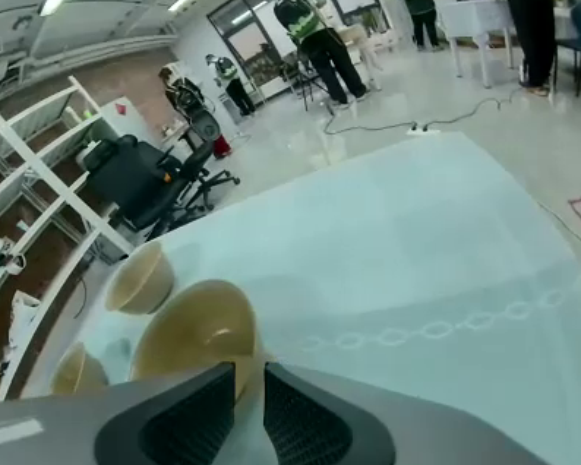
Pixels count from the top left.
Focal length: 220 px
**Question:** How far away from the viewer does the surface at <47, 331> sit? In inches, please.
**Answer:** Around 47.3 inches.

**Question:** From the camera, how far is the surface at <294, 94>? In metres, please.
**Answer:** Maybe 3.874 metres.

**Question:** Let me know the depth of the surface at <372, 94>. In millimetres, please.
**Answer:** Maybe 2354 millimetres.

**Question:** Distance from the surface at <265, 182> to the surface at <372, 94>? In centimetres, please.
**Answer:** I'd say 168.4 centimetres.

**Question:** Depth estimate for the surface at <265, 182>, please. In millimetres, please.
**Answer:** It's about 1941 millimetres away.

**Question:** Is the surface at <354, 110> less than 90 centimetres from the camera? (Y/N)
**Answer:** N

